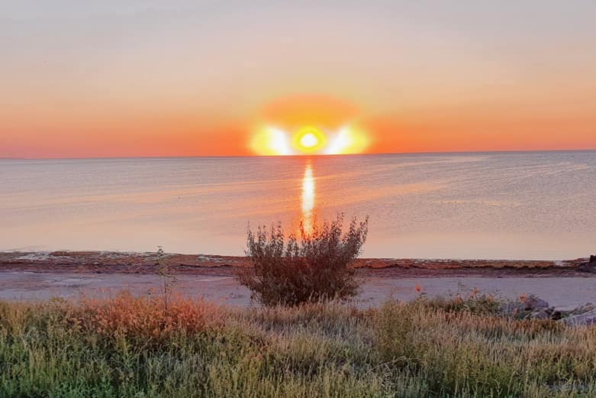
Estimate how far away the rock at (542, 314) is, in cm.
901.6
